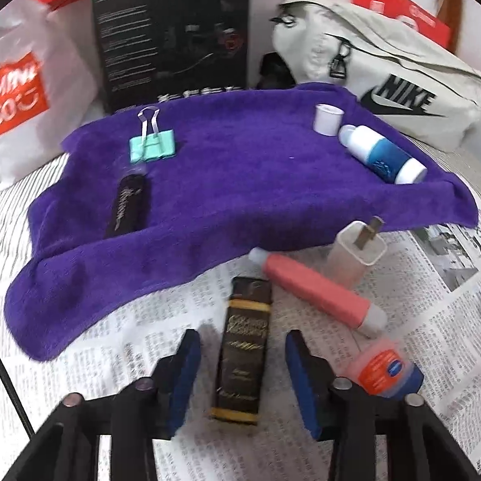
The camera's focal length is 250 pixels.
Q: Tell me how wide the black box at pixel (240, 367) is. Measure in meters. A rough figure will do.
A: 0.02 m
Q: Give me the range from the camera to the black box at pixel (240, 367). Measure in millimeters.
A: 110 mm
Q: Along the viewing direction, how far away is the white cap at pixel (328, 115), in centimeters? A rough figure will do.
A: 22 cm
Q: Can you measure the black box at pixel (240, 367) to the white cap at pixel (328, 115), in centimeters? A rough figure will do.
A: 26 cm
